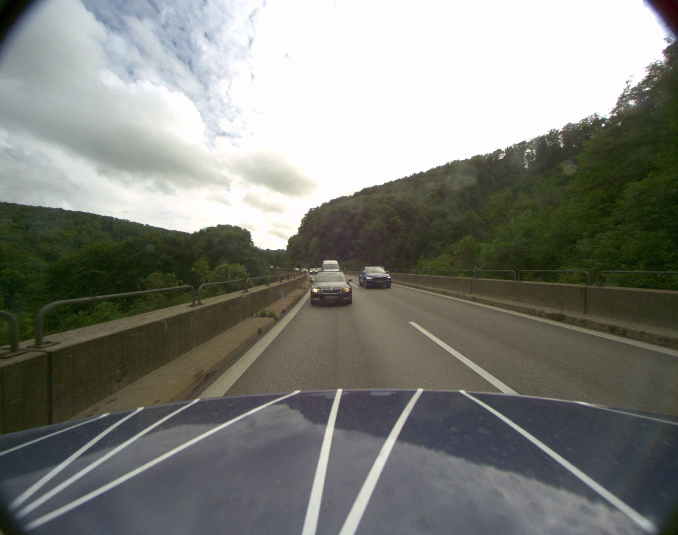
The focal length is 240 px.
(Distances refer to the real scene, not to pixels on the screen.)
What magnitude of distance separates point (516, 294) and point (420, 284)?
8.91m

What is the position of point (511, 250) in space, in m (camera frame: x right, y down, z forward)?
(17.25, -1.97, 24.03)

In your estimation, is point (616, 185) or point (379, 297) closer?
point (379, 297)

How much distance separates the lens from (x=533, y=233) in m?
26.2

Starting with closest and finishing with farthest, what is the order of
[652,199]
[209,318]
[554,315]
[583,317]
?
[209,318]
[583,317]
[554,315]
[652,199]

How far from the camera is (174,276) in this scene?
33.0 meters

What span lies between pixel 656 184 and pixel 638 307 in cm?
1265

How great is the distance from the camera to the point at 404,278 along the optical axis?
20.9 meters

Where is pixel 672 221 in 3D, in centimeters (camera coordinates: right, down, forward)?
(1493, -220, 1070)

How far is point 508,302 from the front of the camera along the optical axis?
343 inches

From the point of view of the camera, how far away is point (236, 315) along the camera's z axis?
6031 millimetres

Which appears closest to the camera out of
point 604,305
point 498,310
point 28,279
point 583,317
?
point 604,305

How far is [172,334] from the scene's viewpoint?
3.68m

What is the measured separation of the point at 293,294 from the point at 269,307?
198 inches

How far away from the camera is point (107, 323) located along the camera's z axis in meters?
57.0

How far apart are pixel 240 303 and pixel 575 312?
881 centimetres

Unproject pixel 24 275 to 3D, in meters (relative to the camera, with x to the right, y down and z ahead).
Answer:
(-18.50, 0.31, 13.93)

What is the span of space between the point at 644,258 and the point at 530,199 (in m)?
36.5

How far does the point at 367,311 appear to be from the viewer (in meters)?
9.23

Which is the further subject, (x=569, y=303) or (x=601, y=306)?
(x=569, y=303)

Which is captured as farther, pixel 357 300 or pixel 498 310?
pixel 357 300

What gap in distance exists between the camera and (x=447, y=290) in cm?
1333

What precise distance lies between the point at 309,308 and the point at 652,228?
56.2 ft
